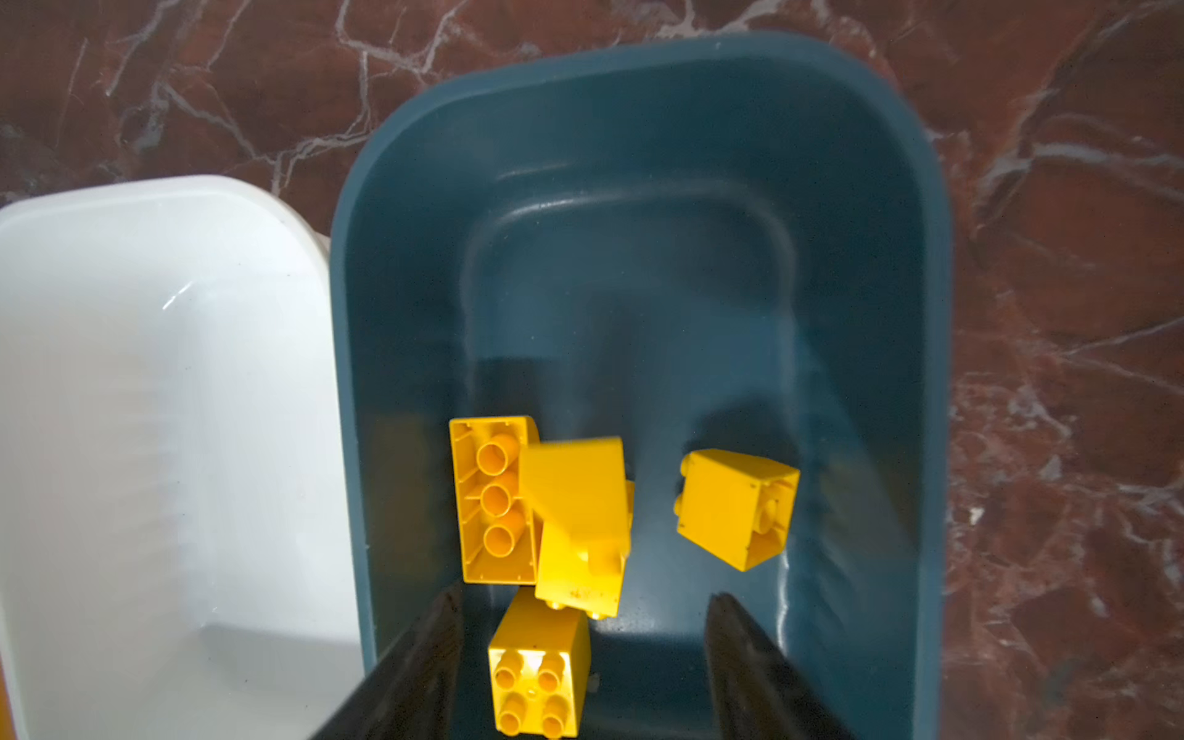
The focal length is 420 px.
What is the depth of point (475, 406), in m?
0.18
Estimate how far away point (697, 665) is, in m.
0.18
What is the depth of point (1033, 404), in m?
0.15
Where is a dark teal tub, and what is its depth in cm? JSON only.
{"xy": [640, 128], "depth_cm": 12.9}
